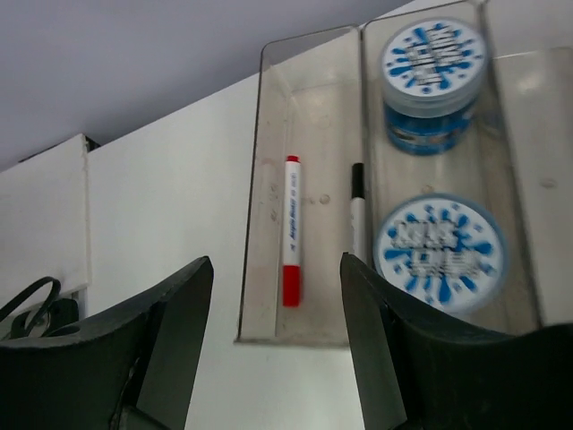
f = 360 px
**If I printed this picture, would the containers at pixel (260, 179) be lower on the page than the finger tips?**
No

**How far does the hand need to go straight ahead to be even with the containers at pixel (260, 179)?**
4.2 in

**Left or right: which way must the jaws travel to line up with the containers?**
Left

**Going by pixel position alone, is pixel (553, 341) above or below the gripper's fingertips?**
Below

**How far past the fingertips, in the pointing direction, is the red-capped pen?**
3.6 in

